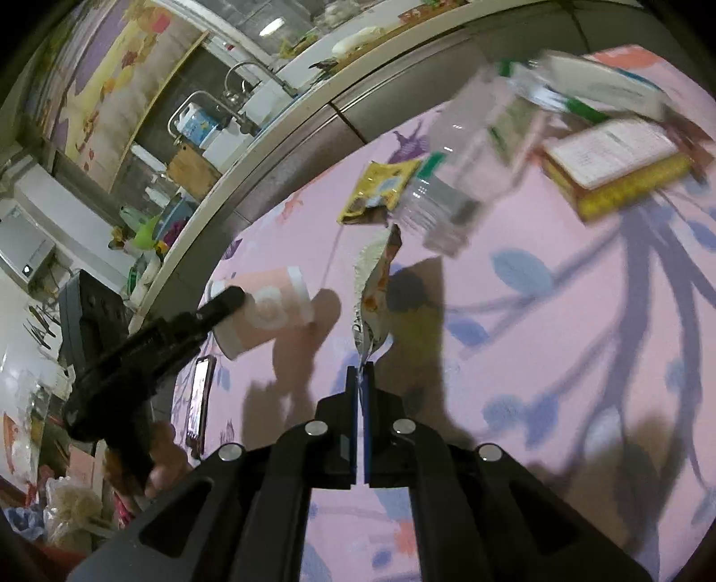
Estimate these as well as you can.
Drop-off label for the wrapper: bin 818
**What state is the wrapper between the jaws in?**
Crumpled and twisted

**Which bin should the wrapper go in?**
Bin 818

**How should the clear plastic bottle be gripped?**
Close the jaws gently around its body so the thin plastic doesn't get crushed.

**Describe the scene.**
A black gripper holds a crumpled wrapper over a table with a pink cloth patterned with branches and leaves. A pale pink cup-like container, a phone, a yellow packet, clear plastic and a yellow-sided box lie around it. A second gripper is on the left, and a kitchen counter with a sink is in the background.

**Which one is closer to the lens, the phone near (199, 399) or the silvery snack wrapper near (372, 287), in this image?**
silvery snack wrapper

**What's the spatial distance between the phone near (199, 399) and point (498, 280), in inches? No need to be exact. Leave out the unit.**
17

